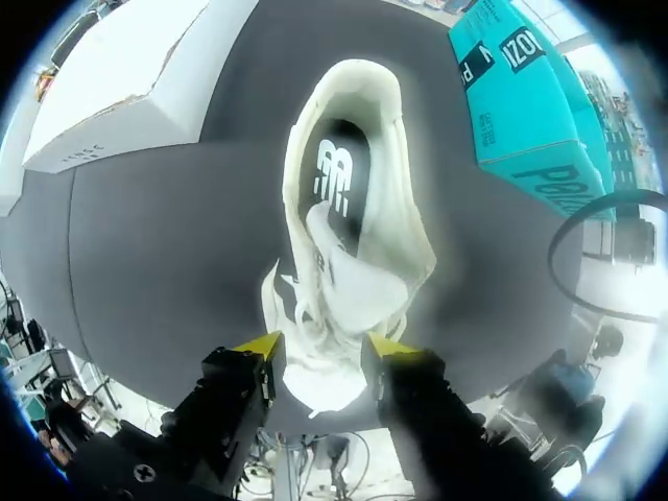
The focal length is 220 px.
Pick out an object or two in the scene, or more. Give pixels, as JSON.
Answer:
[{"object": "teal shoebox", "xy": [521, 93]}]

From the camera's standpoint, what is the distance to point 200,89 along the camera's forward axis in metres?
0.164

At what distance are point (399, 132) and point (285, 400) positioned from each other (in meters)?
0.297

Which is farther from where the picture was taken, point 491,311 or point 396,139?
point 491,311

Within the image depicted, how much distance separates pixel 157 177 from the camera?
0.178 m

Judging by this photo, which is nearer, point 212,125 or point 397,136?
point 397,136

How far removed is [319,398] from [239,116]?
28.8cm

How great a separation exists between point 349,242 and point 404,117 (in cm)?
16.2

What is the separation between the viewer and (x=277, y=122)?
0.619ft

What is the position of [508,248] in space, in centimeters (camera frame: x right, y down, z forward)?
(26.8, -0.7, 24.4)

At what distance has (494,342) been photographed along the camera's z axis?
0.264 metres

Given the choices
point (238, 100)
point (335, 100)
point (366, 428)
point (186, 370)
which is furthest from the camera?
point (366, 428)

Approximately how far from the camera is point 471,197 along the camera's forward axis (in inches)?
8.86

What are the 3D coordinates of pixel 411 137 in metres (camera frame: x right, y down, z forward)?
(0.094, -0.129, 0.207)

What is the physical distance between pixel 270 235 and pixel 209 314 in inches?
4.28

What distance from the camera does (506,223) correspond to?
238mm

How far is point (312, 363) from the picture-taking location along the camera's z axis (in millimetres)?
155

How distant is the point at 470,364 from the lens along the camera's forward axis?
10.29 inches
